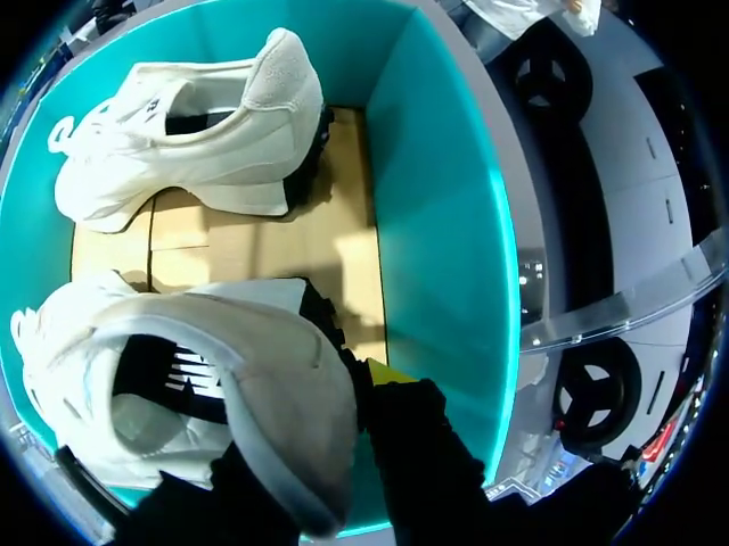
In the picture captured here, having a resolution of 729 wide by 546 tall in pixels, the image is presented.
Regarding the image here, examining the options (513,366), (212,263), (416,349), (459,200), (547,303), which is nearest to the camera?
(513,366)

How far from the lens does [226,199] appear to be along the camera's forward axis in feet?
0.504

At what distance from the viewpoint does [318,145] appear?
136mm

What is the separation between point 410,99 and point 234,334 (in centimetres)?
16.2

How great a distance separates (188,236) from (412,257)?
18.1 cm

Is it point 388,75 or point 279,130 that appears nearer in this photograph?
point 279,130

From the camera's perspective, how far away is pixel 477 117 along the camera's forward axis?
0.265ft

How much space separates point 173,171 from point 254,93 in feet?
0.223

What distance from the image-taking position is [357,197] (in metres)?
0.207

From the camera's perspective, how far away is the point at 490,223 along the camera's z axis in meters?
0.082

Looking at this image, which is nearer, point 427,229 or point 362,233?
point 427,229

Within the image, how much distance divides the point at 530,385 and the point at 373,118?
0.407 metres

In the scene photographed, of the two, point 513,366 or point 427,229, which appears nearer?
point 513,366

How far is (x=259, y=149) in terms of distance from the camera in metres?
0.110

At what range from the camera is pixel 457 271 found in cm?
10.6

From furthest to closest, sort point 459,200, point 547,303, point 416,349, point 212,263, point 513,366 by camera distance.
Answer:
point 547,303 → point 212,263 → point 416,349 → point 459,200 → point 513,366

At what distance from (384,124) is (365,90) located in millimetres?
55

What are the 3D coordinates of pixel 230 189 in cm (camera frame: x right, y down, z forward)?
(-8.6, -5.7, 14.3)

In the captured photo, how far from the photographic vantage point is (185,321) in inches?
2.48

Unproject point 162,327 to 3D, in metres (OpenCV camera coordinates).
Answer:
(-0.066, 0.019, 0.061)

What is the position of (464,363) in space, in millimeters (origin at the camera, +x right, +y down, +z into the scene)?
(51, 44, 101)

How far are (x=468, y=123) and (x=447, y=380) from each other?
0.128m

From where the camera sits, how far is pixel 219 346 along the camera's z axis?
0.198ft
